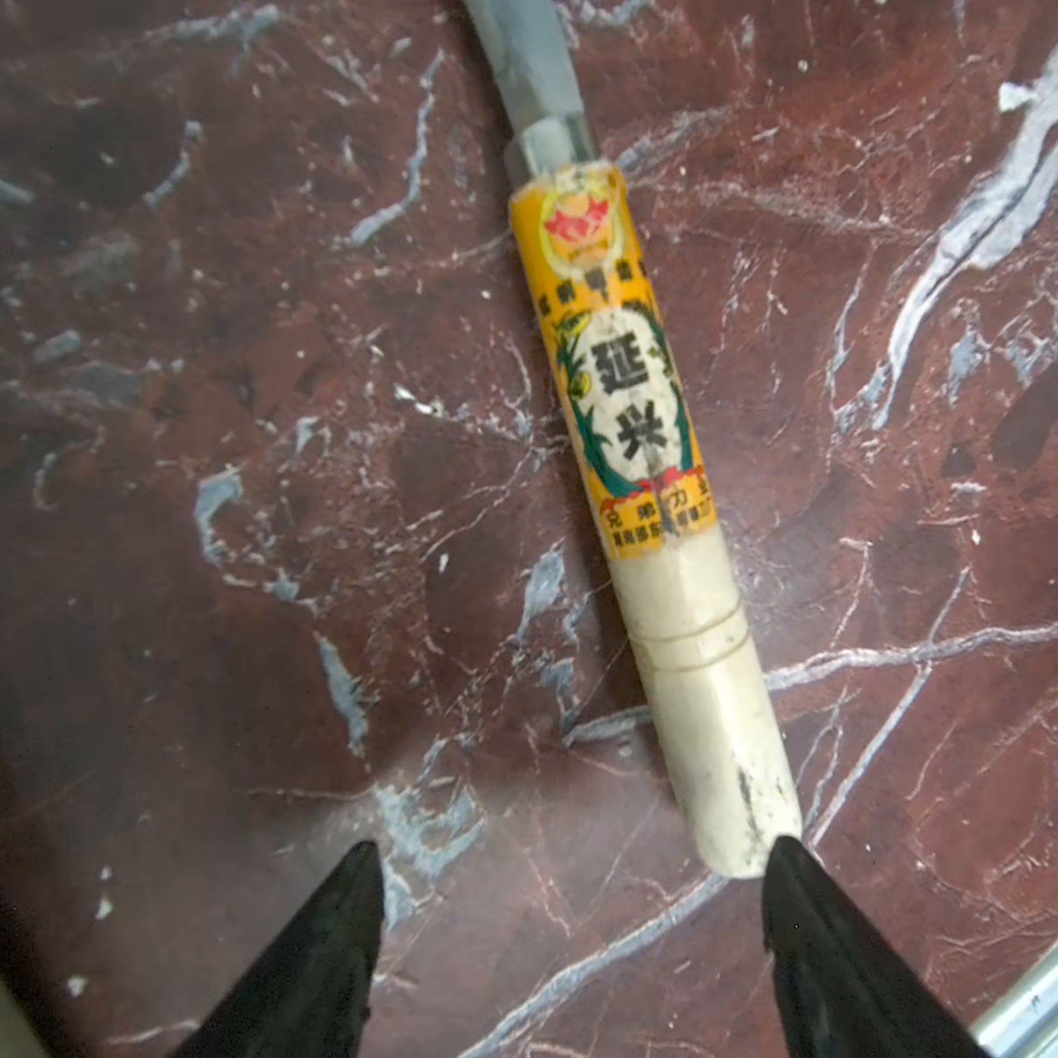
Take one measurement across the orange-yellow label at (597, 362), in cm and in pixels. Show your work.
True span ≈ 2.1 cm
Edge pixels: (554, 375), (666, 343)
Apparent span = √((666 − 554)² + (375 − 343)²) = 116 px
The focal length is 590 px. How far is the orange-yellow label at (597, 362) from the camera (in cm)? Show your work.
Distance from the camera = focal length × true span ÷ apparent span = 590 × 2.1 ÷ 116 = 10.7 cm
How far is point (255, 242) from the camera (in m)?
0.107
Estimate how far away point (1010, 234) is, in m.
0.141
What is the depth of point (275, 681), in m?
0.116
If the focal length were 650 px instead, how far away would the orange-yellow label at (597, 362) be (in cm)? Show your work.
Distance from the camera = focal length × true span ÷ apparent span = 650 × 2.1 ÷ 116 = 11.8 cm
